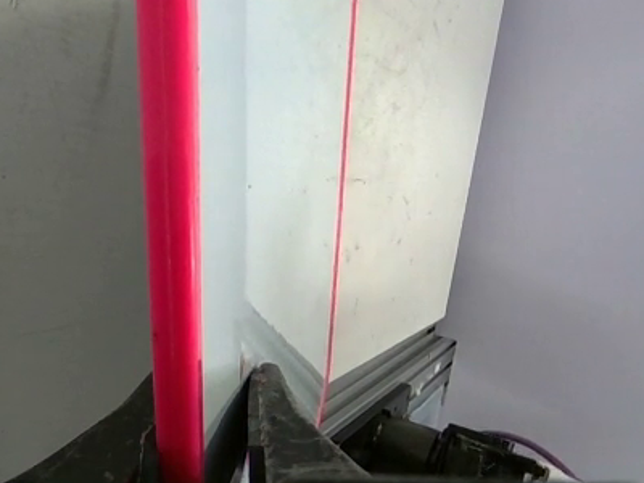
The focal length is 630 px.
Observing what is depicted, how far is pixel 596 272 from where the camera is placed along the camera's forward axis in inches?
30.88

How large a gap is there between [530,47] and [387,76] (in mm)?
386

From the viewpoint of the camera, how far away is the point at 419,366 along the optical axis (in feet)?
2.37

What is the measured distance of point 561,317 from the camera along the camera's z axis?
803mm

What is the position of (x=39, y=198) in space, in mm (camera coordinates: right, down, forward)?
(-96, -15, 207)

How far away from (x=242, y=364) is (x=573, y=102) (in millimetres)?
739

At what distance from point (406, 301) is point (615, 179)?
31.0cm

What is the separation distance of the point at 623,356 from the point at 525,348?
0.11 m

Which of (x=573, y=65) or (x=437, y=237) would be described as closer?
(x=437, y=237)

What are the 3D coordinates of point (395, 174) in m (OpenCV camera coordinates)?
(0.058, -0.053, 0.534)

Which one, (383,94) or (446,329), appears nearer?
(383,94)

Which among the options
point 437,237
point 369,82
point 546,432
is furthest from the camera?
point 546,432

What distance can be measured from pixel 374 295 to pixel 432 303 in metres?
0.20

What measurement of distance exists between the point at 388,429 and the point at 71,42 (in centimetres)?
47.5

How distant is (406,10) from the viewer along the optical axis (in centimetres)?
48.6

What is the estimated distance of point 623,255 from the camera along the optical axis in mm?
772

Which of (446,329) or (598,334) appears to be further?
(446,329)

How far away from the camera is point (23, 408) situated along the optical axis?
0.698ft

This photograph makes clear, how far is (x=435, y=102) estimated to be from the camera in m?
0.59

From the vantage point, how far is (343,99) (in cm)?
40.8

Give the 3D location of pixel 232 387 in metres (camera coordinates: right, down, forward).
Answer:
(-0.018, 0.029, 0.123)

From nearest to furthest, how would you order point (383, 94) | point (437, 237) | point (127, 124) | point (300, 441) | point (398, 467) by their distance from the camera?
1. point (300, 441)
2. point (127, 124)
3. point (383, 94)
4. point (398, 467)
5. point (437, 237)

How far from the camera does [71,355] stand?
23.2 centimetres
